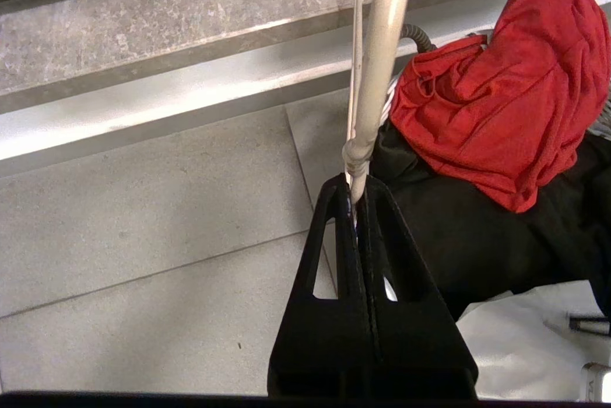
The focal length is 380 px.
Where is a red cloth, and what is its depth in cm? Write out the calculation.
Position in the image: (496, 106)
Opposite edges: (466, 38), (577, 146)
Apparent span = sqrt((577 - 466)^2 + (146 - 38)^2) = 155 px
Real span: about 14.7 cm
Depth = focal length * real span / apparent span = 380 * 14.7 / 155 = 36.0 cm
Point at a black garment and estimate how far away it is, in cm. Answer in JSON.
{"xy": [602, 232], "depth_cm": 37.3}
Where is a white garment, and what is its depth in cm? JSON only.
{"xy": [532, 354], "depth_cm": 30.5}
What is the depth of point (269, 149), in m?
0.70
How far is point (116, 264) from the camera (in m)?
0.68
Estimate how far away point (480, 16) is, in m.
0.57
